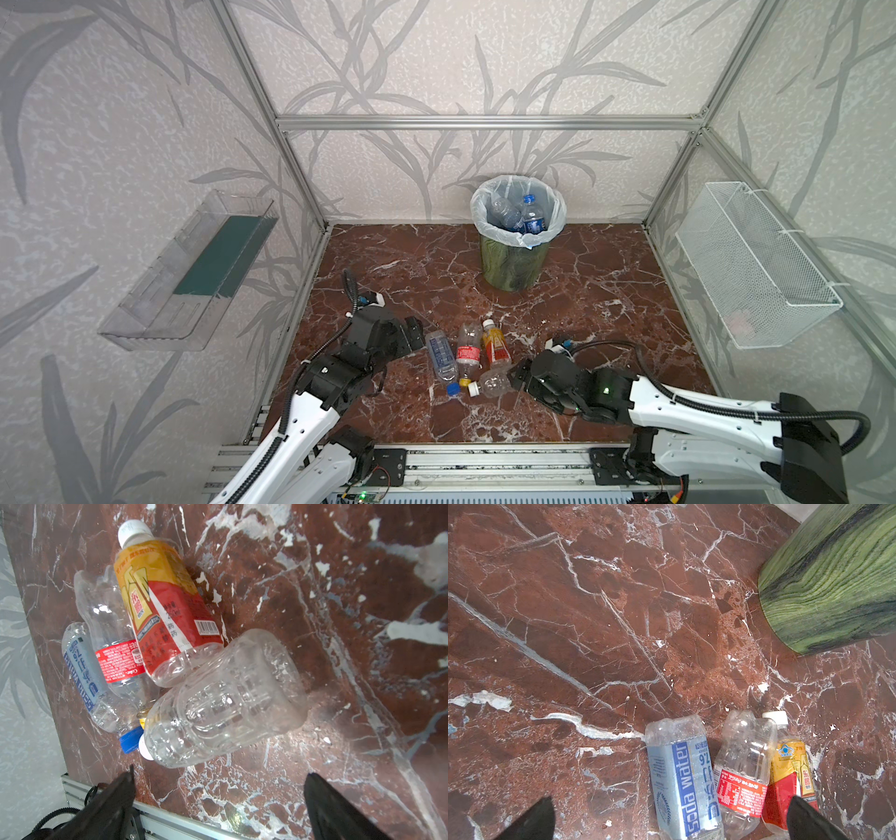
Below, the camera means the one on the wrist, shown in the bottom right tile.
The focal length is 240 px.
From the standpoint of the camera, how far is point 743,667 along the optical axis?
355 millimetres

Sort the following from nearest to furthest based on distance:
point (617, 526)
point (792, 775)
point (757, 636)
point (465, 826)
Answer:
1. point (465, 826)
2. point (792, 775)
3. point (617, 526)
4. point (757, 636)

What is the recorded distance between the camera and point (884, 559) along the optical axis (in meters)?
0.252

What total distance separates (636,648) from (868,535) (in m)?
0.276

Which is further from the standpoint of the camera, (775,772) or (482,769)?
(775,772)

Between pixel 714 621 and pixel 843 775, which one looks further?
pixel 843 775

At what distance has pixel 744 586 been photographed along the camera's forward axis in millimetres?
396

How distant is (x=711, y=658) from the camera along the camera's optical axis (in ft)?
1.097

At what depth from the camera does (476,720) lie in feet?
0.690

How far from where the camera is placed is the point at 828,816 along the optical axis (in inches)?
14.05

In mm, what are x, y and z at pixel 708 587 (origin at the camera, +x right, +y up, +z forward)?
(56, 120, 364)

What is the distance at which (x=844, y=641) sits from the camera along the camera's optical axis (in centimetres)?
35.2

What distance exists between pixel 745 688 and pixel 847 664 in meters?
0.268

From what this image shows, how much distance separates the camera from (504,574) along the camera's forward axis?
0.818 feet

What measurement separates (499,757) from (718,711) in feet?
0.804

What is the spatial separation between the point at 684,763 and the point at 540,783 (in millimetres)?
136

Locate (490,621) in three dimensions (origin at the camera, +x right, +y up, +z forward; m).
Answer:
(-0.179, 0.047, 0.233)

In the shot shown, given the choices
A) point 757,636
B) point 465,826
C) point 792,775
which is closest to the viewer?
point 465,826

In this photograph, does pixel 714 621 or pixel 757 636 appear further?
pixel 757 636

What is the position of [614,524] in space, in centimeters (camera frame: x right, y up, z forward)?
(-7.7, 18.4, 32.0)

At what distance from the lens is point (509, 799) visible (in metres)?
0.207

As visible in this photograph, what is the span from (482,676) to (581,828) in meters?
0.164

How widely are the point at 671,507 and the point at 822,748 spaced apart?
1.410ft
